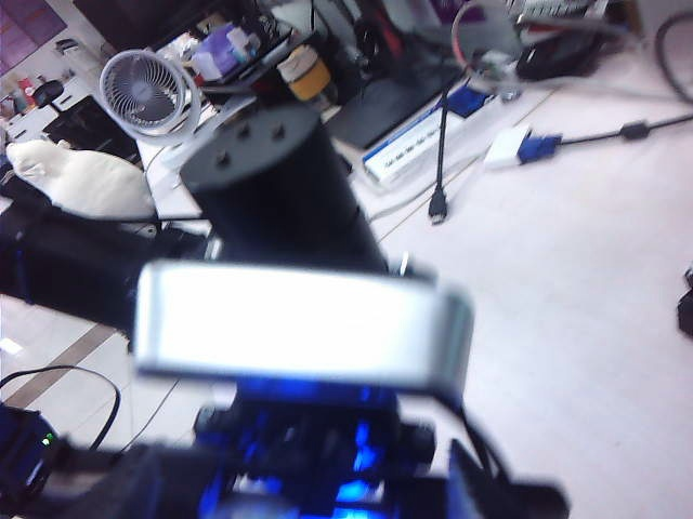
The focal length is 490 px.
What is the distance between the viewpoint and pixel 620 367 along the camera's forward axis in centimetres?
33.1

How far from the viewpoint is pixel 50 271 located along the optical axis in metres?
0.24

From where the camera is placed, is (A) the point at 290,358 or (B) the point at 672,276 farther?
(B) the point at 672,276

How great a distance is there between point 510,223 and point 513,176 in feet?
0.25

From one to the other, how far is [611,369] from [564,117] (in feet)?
1.13

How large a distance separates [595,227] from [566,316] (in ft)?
0.32

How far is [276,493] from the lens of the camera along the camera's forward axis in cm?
15.4

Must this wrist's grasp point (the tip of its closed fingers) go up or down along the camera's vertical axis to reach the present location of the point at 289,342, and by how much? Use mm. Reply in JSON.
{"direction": "up", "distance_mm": 21}

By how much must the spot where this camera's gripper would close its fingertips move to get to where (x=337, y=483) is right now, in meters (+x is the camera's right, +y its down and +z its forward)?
(0.004, 0.033, 0.058)

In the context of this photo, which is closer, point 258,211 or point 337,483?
point 337,483

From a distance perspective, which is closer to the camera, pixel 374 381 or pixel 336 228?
pixel 374 381

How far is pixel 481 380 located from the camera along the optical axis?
0.38 metres

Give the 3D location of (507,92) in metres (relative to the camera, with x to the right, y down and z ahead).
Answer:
(0.207, -0.222, 0.661)

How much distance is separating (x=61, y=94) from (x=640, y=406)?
4.27 m

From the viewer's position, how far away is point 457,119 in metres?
0.66

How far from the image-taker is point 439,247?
1.714 ft

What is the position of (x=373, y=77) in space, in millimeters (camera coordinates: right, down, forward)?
(41, -367, 1000)

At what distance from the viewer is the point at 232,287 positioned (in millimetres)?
95

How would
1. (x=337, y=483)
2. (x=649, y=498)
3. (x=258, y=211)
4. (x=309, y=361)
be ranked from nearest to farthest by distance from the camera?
1. (x=309, y=361)
2. (x=337, y=483)
3. (x=258, y=211)
4. (x=649, y=498)

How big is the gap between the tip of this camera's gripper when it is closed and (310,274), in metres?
0.03

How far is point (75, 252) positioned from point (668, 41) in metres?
0.56

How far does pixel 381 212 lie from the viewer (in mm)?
632

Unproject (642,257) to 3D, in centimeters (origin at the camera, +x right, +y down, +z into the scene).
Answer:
(22.5, 0.0, 38.4)

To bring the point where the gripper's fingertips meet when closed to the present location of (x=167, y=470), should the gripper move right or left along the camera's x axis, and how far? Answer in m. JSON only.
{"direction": "left", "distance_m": 0.043}

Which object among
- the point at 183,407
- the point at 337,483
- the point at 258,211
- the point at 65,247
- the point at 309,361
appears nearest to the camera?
the point at 309,361

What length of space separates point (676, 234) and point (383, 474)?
1.119 feet

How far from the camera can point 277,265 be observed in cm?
9.8
